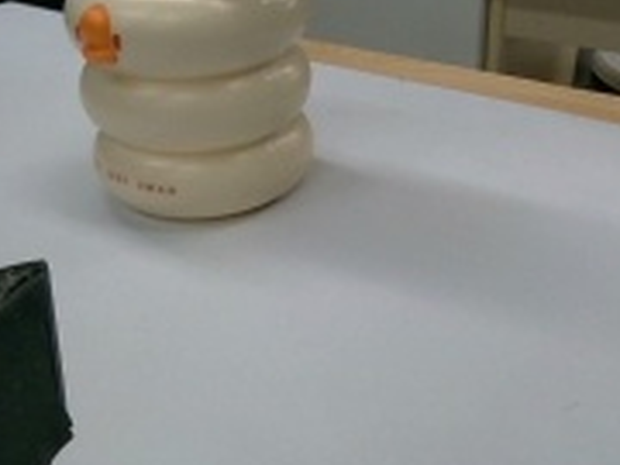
<question>The point at 239,425 is how far from the camera (centimetres)? Leave out the unit.</question>
<answer>22.7</answer>
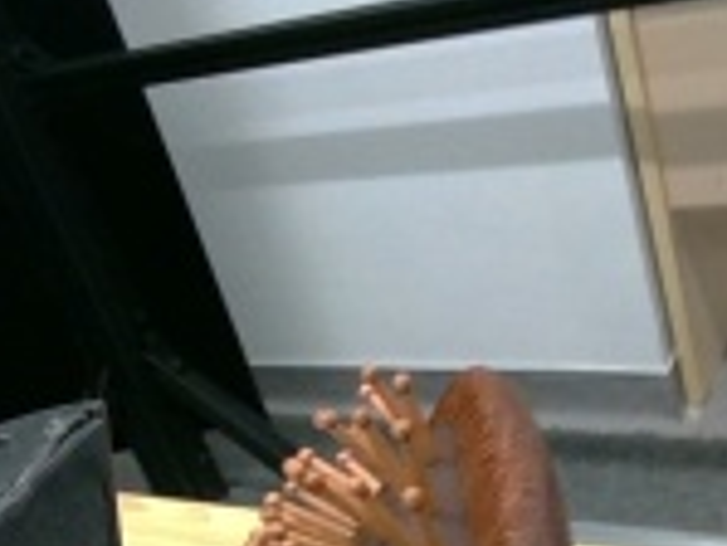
<question>The point at 714,85 is how far from the camera (centimetres)? Leave out the unit.</question>
<answer>130.6</answer>
